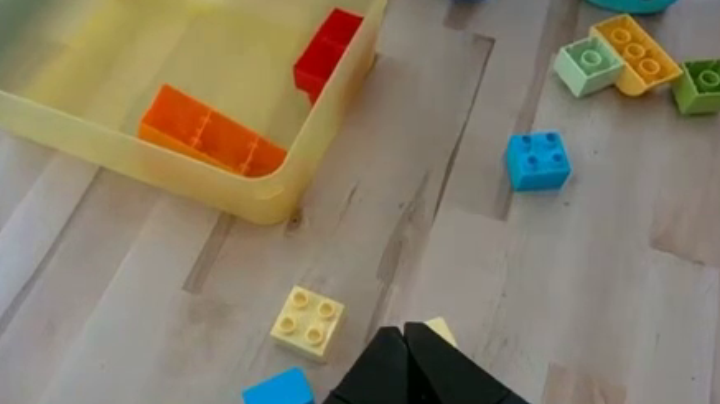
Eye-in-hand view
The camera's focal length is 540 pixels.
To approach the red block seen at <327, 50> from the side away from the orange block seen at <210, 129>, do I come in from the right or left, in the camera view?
Right
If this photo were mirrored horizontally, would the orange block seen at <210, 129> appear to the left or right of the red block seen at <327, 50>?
Right
